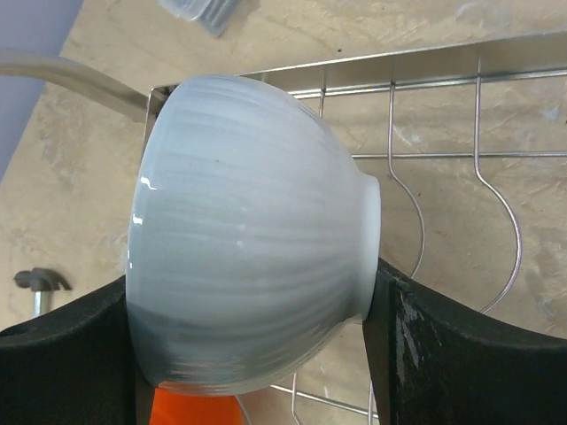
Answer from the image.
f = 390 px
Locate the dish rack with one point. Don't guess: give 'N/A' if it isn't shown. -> column 498, row 155
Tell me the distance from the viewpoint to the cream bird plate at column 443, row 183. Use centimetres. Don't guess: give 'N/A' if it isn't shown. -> N/A
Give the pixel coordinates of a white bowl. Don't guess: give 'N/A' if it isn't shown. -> column 240, row 249
